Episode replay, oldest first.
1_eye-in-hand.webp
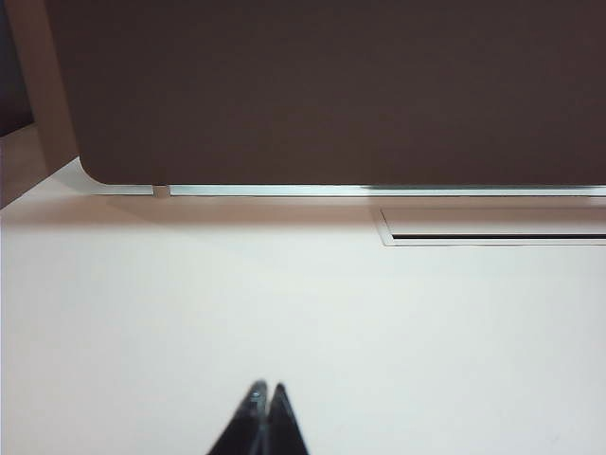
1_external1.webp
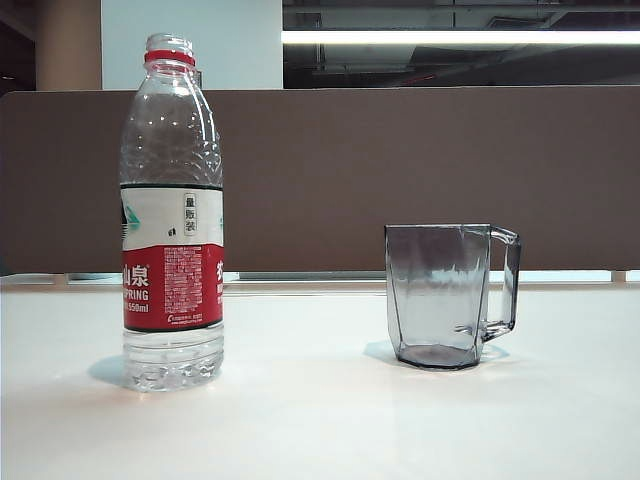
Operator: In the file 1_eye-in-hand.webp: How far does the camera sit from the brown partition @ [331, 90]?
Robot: about 56.0 centimeters
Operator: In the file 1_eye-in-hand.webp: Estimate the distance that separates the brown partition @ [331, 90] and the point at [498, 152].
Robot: about 25.6 centimeters
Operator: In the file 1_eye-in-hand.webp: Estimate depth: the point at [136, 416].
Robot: about 29.0 centimeters
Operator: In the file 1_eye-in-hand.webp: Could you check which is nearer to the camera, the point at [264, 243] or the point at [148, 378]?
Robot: the point at [148, 378]
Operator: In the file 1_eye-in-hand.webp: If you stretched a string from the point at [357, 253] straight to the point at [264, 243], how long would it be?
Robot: about 11.1 centimeters
